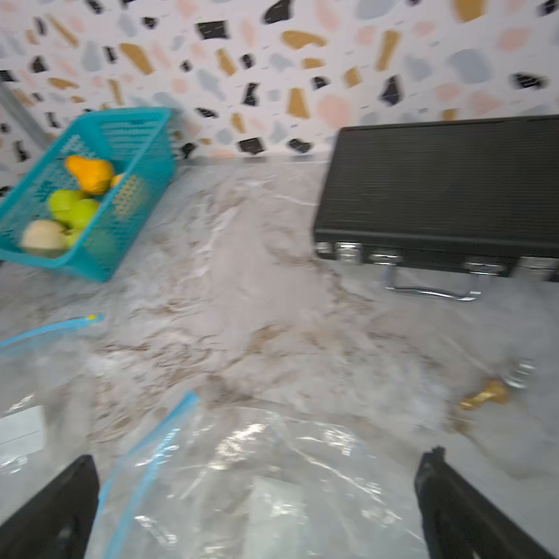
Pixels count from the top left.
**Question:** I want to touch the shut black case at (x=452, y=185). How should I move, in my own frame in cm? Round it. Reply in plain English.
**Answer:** The move is 23 centimeters right, 2 centimeters up and 33 centimeters forward.

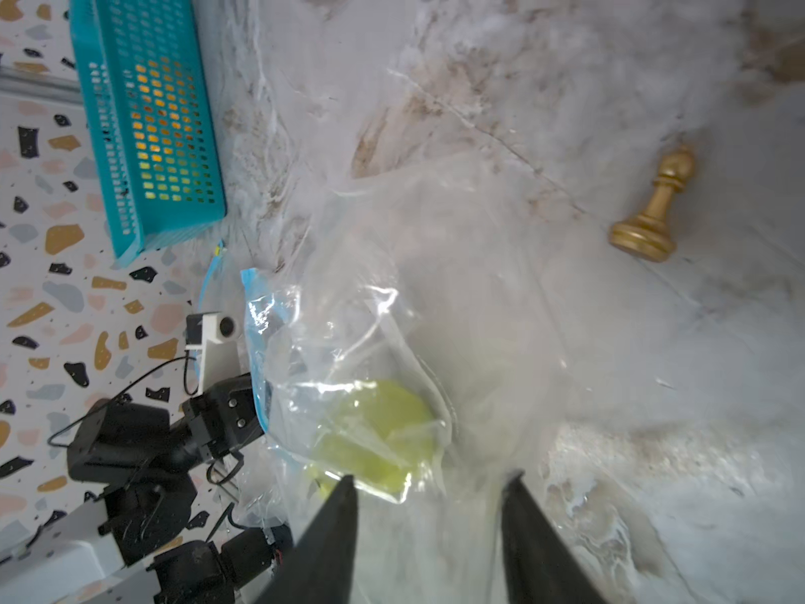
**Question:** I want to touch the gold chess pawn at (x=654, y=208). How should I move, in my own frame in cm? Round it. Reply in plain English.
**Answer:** The move is 9 centimeters right, 6 centimeters up and 8 centimeters forward.

